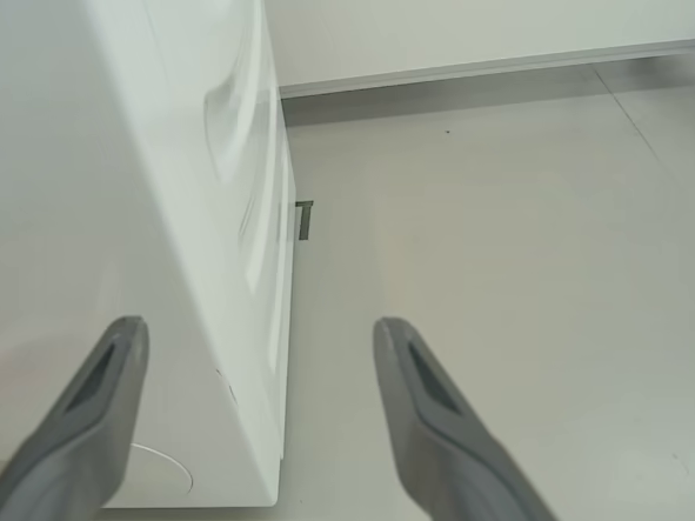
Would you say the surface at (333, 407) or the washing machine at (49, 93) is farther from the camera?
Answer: the surface at (333, 407)
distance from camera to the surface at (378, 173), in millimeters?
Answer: 837 mm
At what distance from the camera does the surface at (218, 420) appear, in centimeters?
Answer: 35.2 cm
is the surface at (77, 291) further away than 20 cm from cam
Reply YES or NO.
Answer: YES
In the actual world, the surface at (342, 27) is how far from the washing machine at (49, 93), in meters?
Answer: 0.663 m
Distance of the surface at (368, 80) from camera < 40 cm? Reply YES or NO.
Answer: NO
